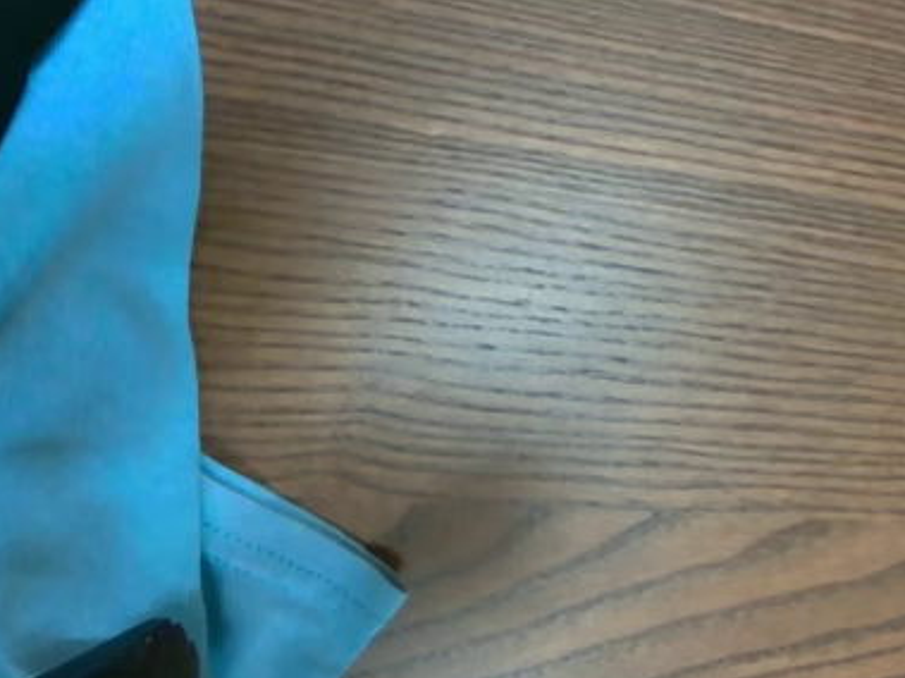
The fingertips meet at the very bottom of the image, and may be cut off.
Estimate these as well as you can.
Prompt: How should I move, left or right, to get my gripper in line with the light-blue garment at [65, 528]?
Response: Left.

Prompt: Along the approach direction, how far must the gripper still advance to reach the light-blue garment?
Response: 61 mm.

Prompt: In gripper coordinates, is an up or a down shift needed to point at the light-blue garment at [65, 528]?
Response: Down.

